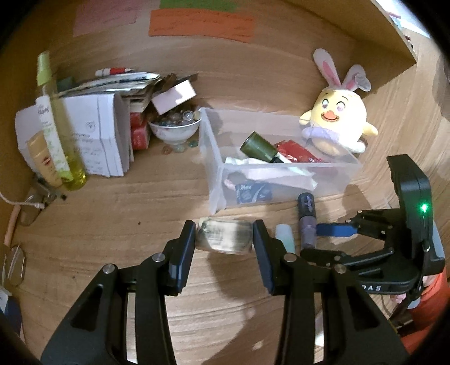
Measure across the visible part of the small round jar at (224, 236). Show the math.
True size: about 2.5 cm
Opposite edges: (223, 253), (226, 218)
Size in the image = sqrt((226 - 223)^2 + (253 - 218)^2) = 35 px
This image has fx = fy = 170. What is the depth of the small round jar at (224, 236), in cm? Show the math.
Distance = focal length * true size / size in the image = 170 * 2.5 / 35 = 12.1 cm
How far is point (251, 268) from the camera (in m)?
0.17
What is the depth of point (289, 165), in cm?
18.8
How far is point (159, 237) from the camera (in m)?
0.18
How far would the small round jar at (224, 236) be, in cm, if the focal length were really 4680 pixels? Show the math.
Distance = focal length * true size / size in the image = 4680 * 2.5 / 35 = 334.3 cm
